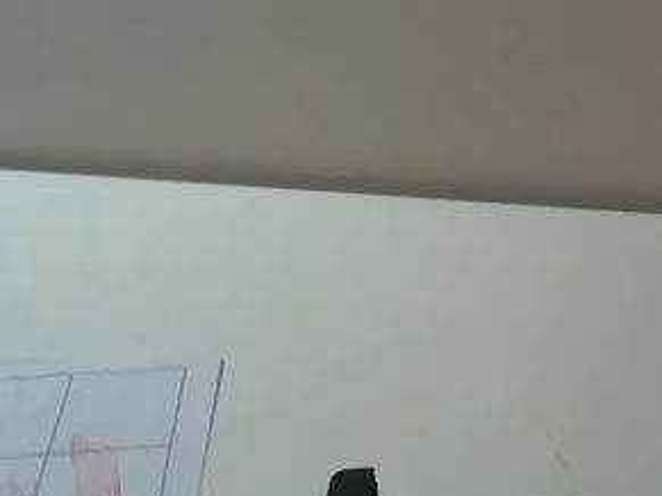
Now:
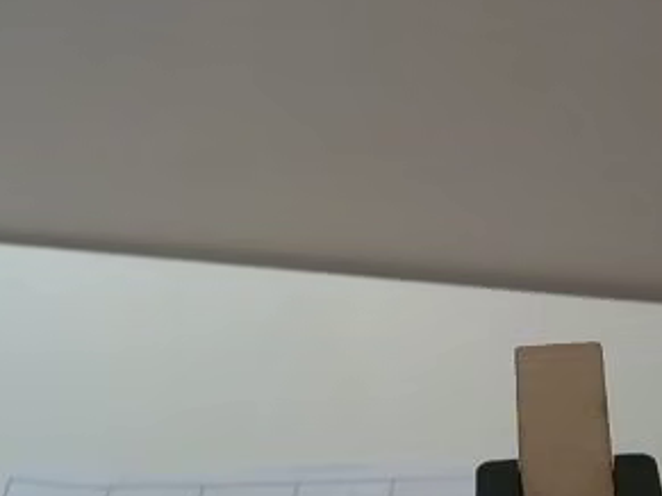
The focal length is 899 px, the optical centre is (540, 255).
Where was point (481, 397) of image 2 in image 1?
[188, 289]
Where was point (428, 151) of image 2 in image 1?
[129, 19]
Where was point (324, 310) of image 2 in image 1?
[17, 205]
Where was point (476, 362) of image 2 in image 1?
[187, 255]
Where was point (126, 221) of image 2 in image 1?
out of view
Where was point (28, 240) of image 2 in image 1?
out of view
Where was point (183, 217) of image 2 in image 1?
out of view
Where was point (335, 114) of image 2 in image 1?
out of view
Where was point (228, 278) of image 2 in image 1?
out of view
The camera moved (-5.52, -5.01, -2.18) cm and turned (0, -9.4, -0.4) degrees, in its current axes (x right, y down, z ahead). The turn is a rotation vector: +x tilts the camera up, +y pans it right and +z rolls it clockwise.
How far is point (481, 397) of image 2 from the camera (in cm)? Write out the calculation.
Same point in image 1: (188, 289)
Lens distortion: small
Corrected for the turn = (188, 289) rotated by (0, 9.4, 0.4) degrees = (349, 286)
Disparity in x = 349 - 481 = -132 px
Pixels from centre = 349 - 540 = -191 px
Depth = (focal length × move right - pixels from centre × move ahead) / disparity = (899 × (-5.52) - (-191) × (-2.18)) / (-132) = (-4962.48 - 416.38) / (-132) = -5378.86 / (-132) = 40.7 cm
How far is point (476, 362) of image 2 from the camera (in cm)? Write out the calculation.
Same point in image 1: (187, 255)
Lens distortion: small
Corrected for the turn = (187, 255) rotated by (0, 9.4, 0.4) degrees = (348, 253)
Disparity in x = 348 - 476 = -128 px
Pixels from centre = 348 - 540 = -192 px
Depth = (focal length × move right - pixels from centre × move ahead) / disparity = (899 × (-5.52) - (-192) × (-2.18)) / (-128) = (-4962.48 - 418.56) / (-128) = -5381.04 / (-128) = 42.0 cm
